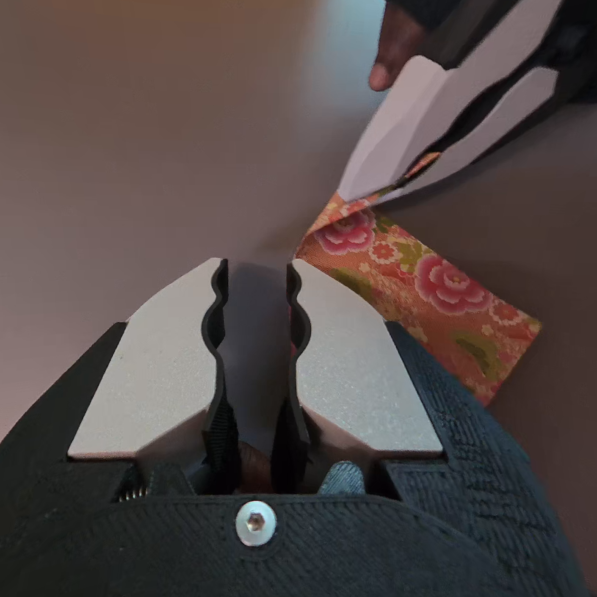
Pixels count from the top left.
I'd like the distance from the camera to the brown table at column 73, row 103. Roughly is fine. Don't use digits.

seventeen centimetres

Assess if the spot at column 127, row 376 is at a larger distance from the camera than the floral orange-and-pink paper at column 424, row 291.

no

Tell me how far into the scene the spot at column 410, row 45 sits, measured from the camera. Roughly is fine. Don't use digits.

thirteen centimetres

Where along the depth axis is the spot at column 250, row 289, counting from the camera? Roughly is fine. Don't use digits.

fifteen centimetres

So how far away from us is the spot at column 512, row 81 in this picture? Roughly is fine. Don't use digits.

fourteen centimetres

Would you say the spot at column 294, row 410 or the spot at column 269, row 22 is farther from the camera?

the spot at column 269, row 22

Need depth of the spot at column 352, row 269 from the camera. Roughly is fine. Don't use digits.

sixteen centimetres

